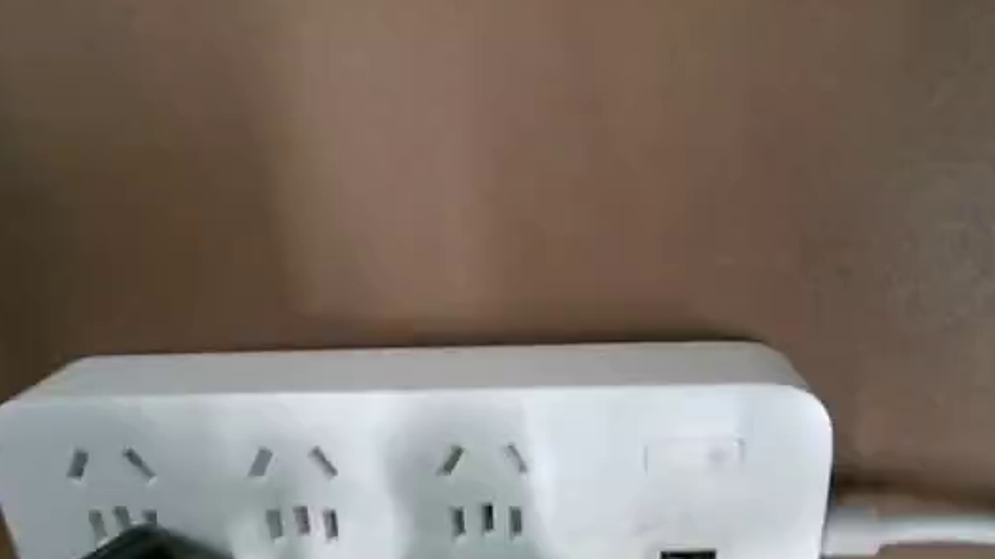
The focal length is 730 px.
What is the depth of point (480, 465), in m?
0.153
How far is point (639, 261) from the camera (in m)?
0.165
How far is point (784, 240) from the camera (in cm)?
16.3
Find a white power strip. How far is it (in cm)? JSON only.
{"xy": [657, 471], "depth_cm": 15.3}
